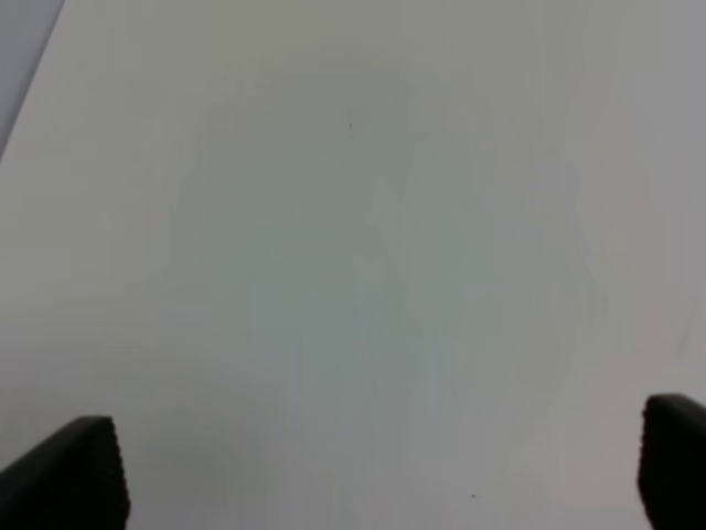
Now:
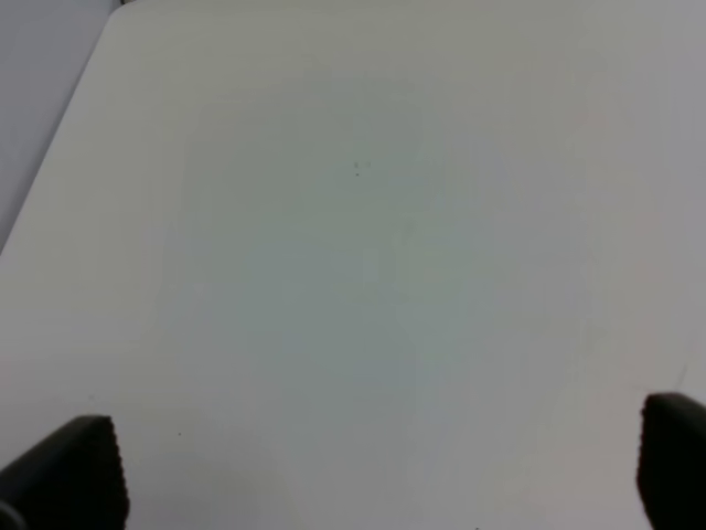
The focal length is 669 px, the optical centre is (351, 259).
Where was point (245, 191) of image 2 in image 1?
[234, 145]
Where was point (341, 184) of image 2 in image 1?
[334, 138]
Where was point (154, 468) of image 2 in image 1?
[145, 436]
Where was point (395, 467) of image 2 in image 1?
[391, 434]
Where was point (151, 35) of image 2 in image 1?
out of view
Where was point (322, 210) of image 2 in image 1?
[315, 165]
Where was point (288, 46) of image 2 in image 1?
out of view
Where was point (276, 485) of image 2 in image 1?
[269, 452]
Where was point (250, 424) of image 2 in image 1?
[243, 390]
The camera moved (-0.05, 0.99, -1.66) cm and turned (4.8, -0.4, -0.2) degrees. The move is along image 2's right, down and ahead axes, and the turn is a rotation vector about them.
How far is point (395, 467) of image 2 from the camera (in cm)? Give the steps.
Match in image 1: (391, 434)
Lens distortion: small
Corrected for the turn = (391, 434) rotated by (-4.8, 0.4, 0.2) degrees = (396, 496)
Disparity in y = 496 - 467 = 29 px
Pixels from centre = 496 - 259 = 237 px
Depth = (focal length * move down - pixels from centre * move ahead) / disparity = (669 * 0.99 - 237 * (-1.66)) / 29 = (662.31 - (-393.42)) / 29 = 1055.73 / 29 = 36.4 cm
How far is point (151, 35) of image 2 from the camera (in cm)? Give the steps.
Match in image 1: out of view, so can't triangulate
Depth ≈ 62.6 cm
